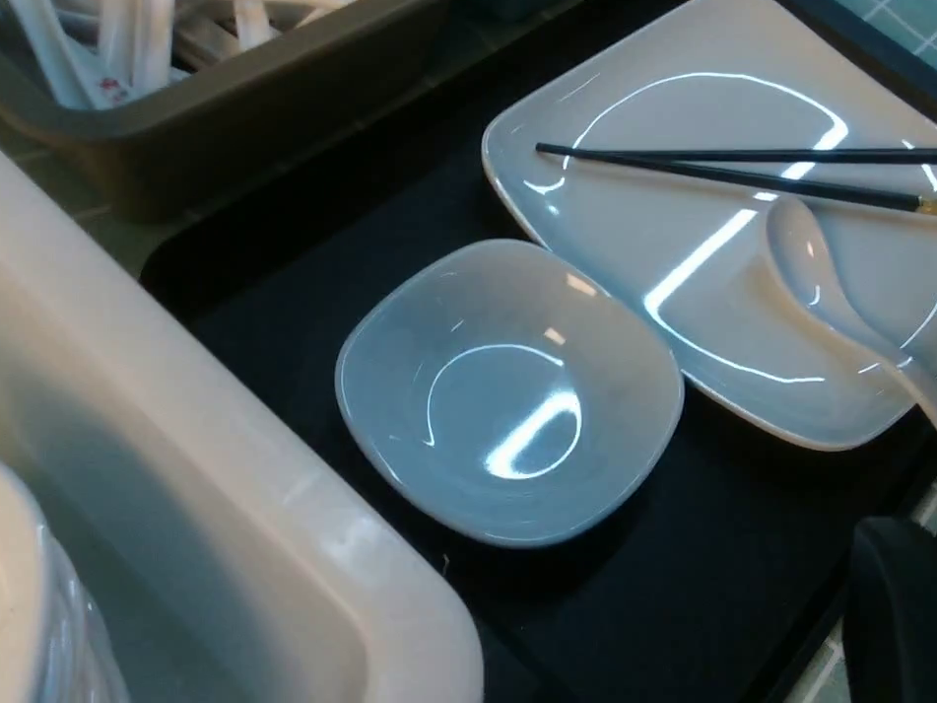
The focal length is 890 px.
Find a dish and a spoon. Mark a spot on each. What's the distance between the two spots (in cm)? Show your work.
Dish: at (508, 379), depth ≈ 38.0 cm
Spoon: at (806, 272), depth ≈ 42.7 cm
Difference in the image plane ≈ 14.8 cm
Depth difference = 42.7 - 38.0 = 4.7 cm
Total distance = √(difference in the image plane² + depth difference²) = √(14.8² + 4.7²) = 15.5 cm
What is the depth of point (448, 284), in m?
0.374
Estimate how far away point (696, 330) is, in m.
0.413
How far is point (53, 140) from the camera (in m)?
0.307
